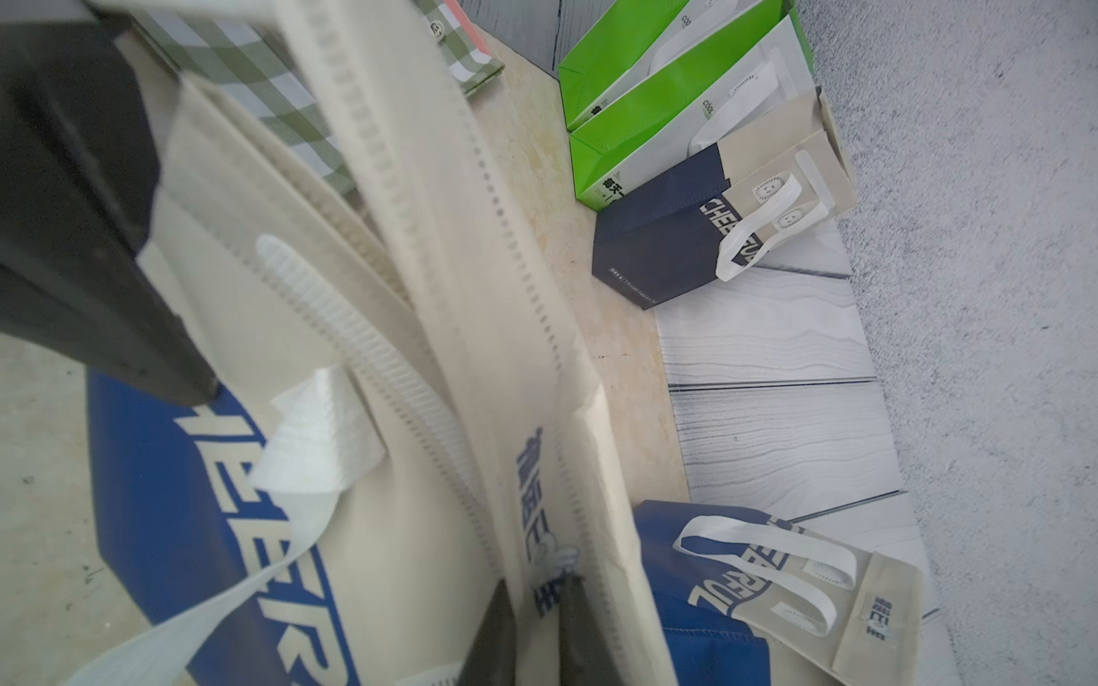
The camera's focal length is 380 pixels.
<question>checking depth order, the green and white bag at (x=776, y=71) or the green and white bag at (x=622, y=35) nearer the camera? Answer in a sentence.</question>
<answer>Looking at the green and white bag at (x=776, y=71) and the green and white bag at (x=622, y=35), what sits nearer the lens is the green and white bag at (x=776, y=71).</answer>
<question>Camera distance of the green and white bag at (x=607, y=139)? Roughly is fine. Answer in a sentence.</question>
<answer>The green and white bag at (x=607, y=139) sits 0.48 metres from the camera.</answer>
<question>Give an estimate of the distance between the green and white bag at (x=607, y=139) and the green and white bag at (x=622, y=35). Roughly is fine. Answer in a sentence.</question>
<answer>Taking depth into account, the green and white bag at (x=607, y=139) and the green and white bag at (x=622, y=35) are 0.11 metres apart.</answer>
